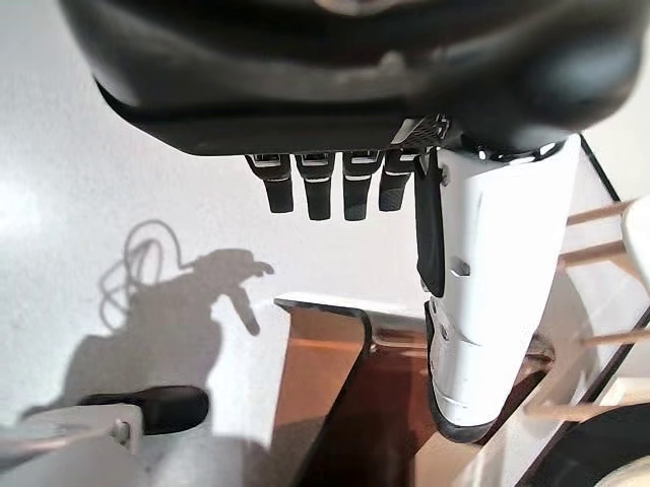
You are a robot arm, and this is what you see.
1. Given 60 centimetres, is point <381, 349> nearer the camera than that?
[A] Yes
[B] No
A
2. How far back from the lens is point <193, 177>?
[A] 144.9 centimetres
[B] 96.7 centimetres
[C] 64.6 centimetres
C
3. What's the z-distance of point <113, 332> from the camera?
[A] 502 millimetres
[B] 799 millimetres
A
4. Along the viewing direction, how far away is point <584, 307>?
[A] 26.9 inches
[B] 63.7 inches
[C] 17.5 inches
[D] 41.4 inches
D
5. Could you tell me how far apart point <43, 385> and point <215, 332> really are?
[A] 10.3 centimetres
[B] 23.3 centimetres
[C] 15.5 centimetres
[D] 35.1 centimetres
B
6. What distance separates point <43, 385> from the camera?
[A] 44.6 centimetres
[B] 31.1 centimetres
A
